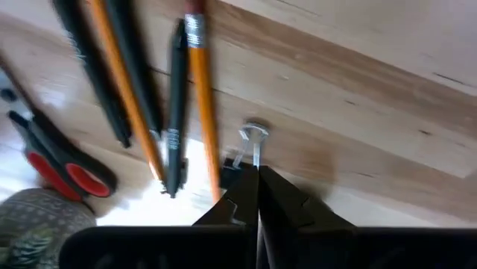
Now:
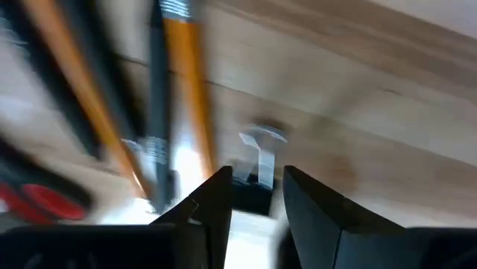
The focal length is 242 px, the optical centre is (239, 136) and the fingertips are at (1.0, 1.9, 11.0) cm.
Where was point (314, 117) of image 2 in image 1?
[293, 119]
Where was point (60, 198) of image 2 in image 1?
[93, 178]
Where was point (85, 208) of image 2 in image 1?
[111, 188]
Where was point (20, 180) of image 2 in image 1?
[64, 160]
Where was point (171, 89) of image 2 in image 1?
[186, 93]
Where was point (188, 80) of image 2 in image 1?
[199, 87]
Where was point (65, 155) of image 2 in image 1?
[97, 140]
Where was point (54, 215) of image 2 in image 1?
[86, 193]
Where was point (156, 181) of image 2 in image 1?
[167, 165]
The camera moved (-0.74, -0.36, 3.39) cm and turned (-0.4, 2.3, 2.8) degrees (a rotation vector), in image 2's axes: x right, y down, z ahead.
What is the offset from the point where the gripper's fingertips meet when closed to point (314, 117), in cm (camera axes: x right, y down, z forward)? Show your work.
Match in image 1: (293, 119)
Lens distortion: small
With the camera's turn undone = (293, 119) rotated by (0.4, -2.3, -2.8) degrees = (282, 115)
Parallax in x = 282 - 314 = -32 px
Pixels from centre = 282 - 239 = 43 px
Depth = (focal length · move right - pixels from centre · move ahead) / parallax = (242 · (-0.74) - 43 · 3.39) / (-32) = (-179.08 - 145.77) / (-32) = -324.85 / (-32) = 10.2 cm
Right of the camera = (x - centre x) · depth / focal length = (314 - 239) · 10.2 / 242 = 3.2 cm
Down from the camera = (y - centre y) · depth / focal length = (117 - 136) · 10.2 / 242 = -0.8 cm
Offset = (right, down, depth) - fingertips = (3.2, -0.8, 10.2) - (1.0, 1.9, 11.0) = (2.2, -2.7, -0.8) cm
Would the fingertips close on that exact spot? no
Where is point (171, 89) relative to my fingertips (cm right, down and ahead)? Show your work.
Match in image 1: (186, 93)
Lens distortion: small
With the camera's turn undone = (186, 93) rotated by (0.4, -2.3, -2.8) degrees = (174, 94)
Parallax in y = 94 - 89 = 5 px, too small to triangulate
Estimated depth ≈ 10.8 cm
Right of the camera = (x - centre x) · depth / focal length = (171 - 239) · 10.8 / 242 = -3.0 cm
Down from the camera = (y - centre y) · depth / focal length = (89 - 136) · 10.8 / 242 = -2.1 cm
Offset = (right, down, depth) - fingertips = (-3.0, -2.1, 10.8) - (1.0, 1.9, 11.0) = (-4.0, -4.0, -0.2) cm
Would the fingertips close on that exact spot? no
